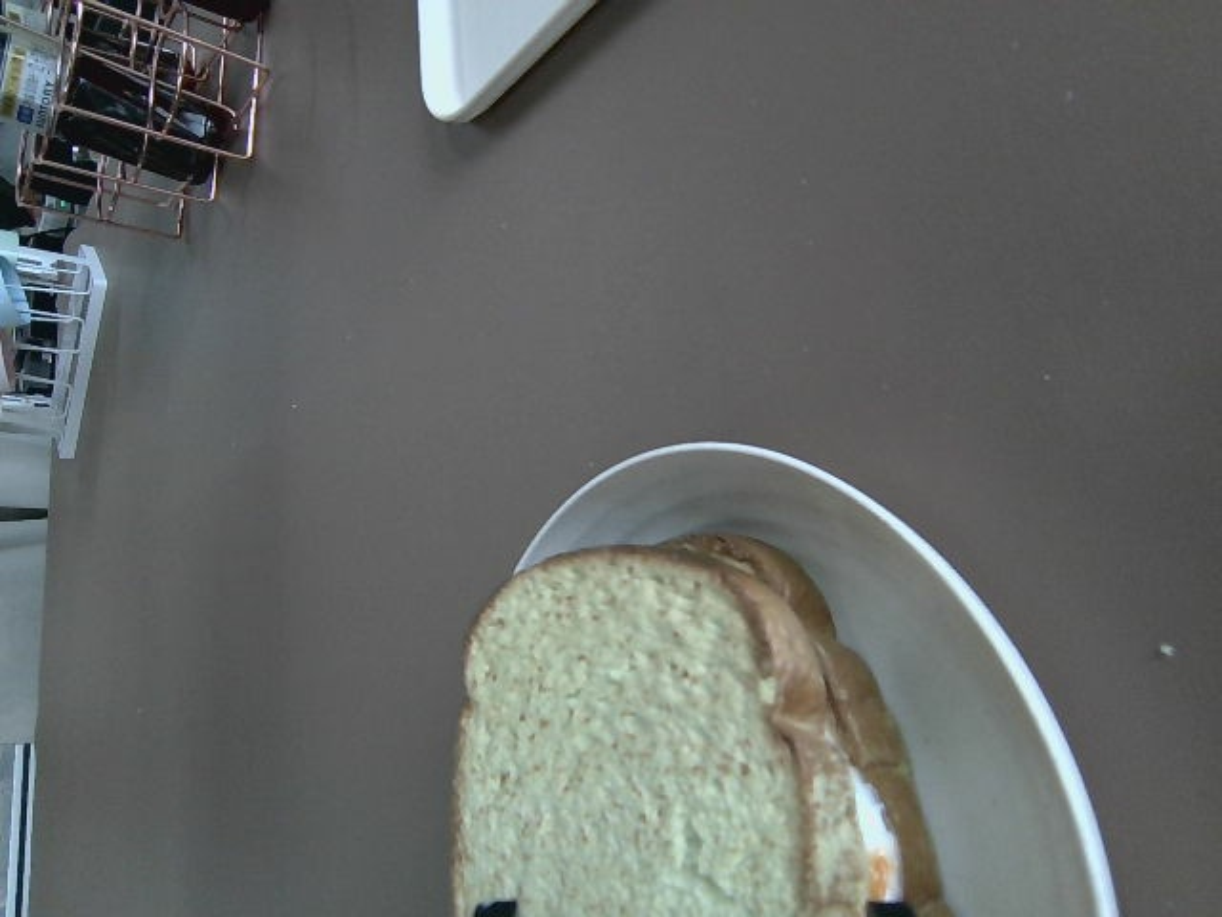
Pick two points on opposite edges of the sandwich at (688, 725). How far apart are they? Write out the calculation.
True size ≈ 11.2 cm
Opposite edges: (459, 725), (894, 725)
Apparent size = 894 − 459 = 435 px
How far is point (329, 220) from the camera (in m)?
0.497
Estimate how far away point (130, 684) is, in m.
0.761
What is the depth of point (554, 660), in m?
0.218
